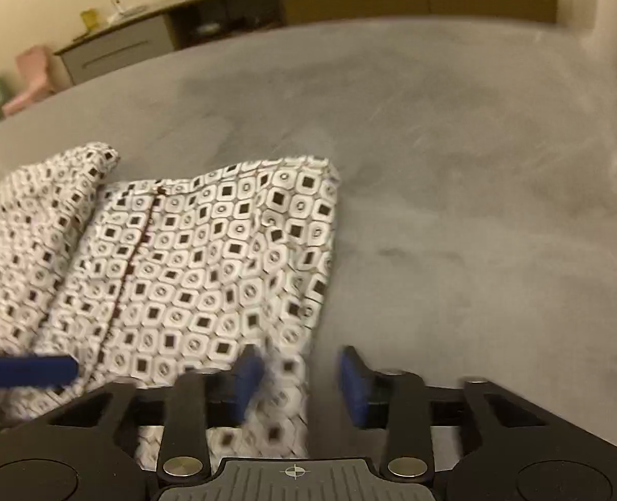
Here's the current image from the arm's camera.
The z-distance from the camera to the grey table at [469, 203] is 0.217m.
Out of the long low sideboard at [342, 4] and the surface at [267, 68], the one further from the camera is the long low sideboard at [342, 4].
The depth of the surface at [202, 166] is 0.287m.
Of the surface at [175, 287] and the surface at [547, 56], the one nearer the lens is the surface at [175, 287].
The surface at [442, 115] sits 0.295m from the camera.
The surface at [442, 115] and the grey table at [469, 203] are 0.116m apart.
